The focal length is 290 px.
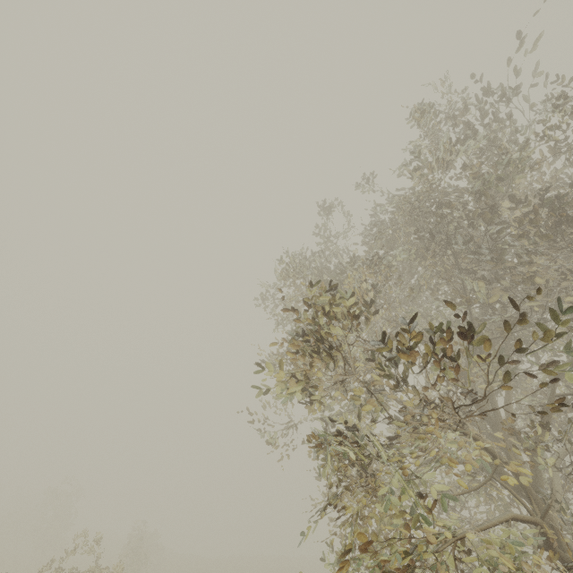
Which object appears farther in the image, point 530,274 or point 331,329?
point 530,274

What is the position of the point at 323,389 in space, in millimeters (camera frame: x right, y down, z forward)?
(487, 1356, 3758)

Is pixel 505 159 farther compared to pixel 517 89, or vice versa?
pixel 517 89

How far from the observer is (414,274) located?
8.02 m

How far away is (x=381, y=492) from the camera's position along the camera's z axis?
9.65ft

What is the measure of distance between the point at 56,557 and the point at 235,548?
3443cm

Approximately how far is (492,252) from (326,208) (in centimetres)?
474

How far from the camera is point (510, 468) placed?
2.40 metres

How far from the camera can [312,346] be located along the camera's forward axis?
3936 mm

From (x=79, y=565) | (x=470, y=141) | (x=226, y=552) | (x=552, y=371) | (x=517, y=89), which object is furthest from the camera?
(x=226, y=552)

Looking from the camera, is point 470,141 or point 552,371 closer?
point 552,371

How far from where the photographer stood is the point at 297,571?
32.4 metres

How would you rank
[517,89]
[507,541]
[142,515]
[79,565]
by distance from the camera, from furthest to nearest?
1. [142,515]
2. [79,565]
3. [517,89]
4. [507,541]

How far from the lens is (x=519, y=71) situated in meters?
5.55

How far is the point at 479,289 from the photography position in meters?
5.61

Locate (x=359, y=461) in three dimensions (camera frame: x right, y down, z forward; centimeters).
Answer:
(91, 219, 358)

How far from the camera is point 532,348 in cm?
717

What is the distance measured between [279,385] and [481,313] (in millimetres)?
6377
